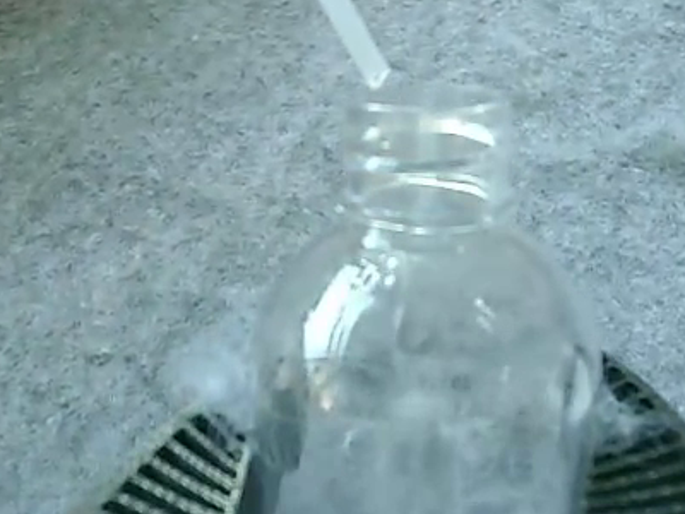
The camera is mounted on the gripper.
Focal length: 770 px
| the spot at pixel (682, 53) to the spot at pixel (196, 369) straight line (meters) | 0.226 |
| the spot at pixel (516, 91) depth (from camera) (meters) | 0.309 |
| straight-line distance the spot at pixel (21, 442) to the spot at pixel (557, 103) (meters) | 0.225 |
| the spot at pixel (682, 53) depth from viewpoint (meters) | 0.311 |
| the spot at pixel (682, 346) ↔ the spot at pixel (516, 91) distance (meters) | 0.127 |
| foreground pick, the spot at pixel (557, 103) vs the spot at pixel (196, 369) | spot at pixel (196, 369) |
| sensor-to-spot at pixel (21, 442) distance (meters) | 0.234 |
